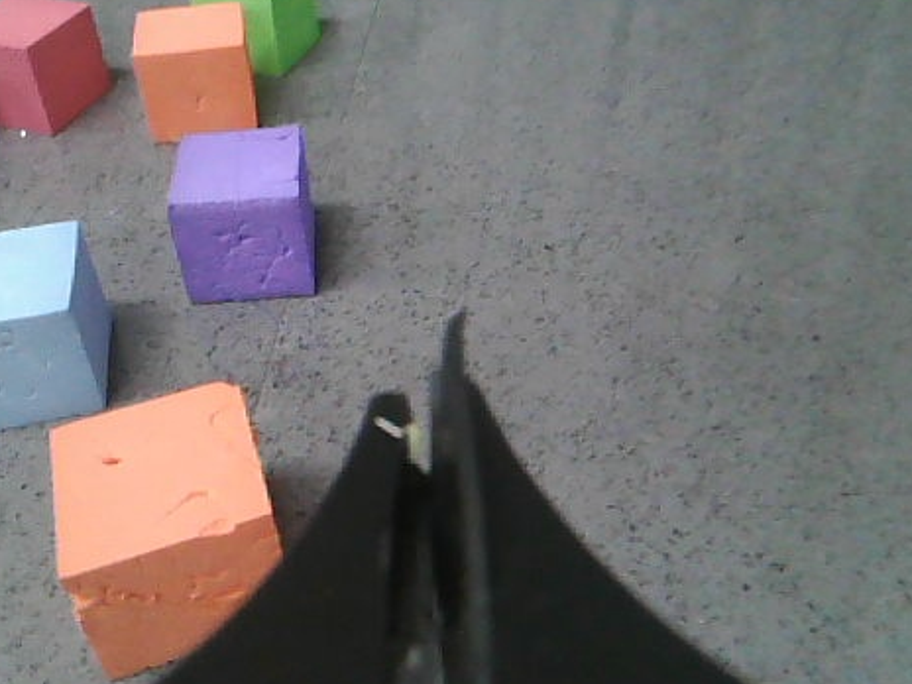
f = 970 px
Starting above the orange cube at (166, 527), does the gripper need to move left in the image to reach the blue block at (8, 329)?
Answer:
yes
If a sideways scanning beam hits the blue block at (8, 329) after the orange cube at (166, 527), is it travelling toward the left or right?
Answer:
left
